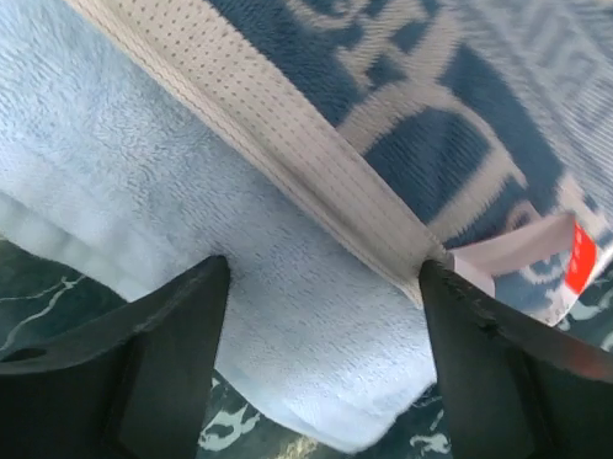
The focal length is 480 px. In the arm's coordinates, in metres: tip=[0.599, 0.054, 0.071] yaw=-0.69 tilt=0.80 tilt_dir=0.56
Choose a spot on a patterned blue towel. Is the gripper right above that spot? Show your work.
Patterned blue towel: at (451, 76)
Spot straight below the gripper: (324, 277)
Error right in the image ≈ 0.031 m
Error up in the image ≈ 0.060 m
Image right, in the arm's axes = (cos(yaw), sin(yaw)) = (cos(-0.69), sin(-0.69)) = (0.771, -0.637)
Image up, in the arm's axes = (-sin(yaw), cos(yaw)) = (0.637, 0.771)
Move = error right × image right + error up × image up = 0.031 × (0.771, -0.637) + 0.060 × (0.637, 0.771) = (0.062, 0.027) m
Goal = tip + move = (0.599, 0.054) + (0.062, 0.027) = (0.661, 0.081) m
Distance to move = √(0.062² + 0.027²) = 0.068 m
Lined up (within 0.02 m)? 0.068 ≥ 0.02, so no
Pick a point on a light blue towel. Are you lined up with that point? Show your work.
Light blue towel: at (120, 161)
Spot straight below the gripper: (324, 277)
Error right in the image ≈ -0.058 m
Error up in the image ≈ 0.035 m
Image right, in the arm's axes = (cos(yaw), sin(yaw)) = (cos(-0.69), sin(-0.69)) = (0.771, -0.637)
Image up, in the arm's axes = (-sin(yaw), cos(yaw)) = (0.637, 0.771)
Move = error right × image right + error up × image up = -0.058 × (0.771, -0.637) + 0.035 × (0.637, 0.771) = (-0.022, 0.064) m
Goal = tip + move = (0.599, 0.054) + (-0.022, 0.064) = (0.577, 0.118) m
Distance to move = √((-0.022)² + 0.064²) = 0.068 m
Lined up (within 0.02 m)? 0.068 ≥ 0.02, so no
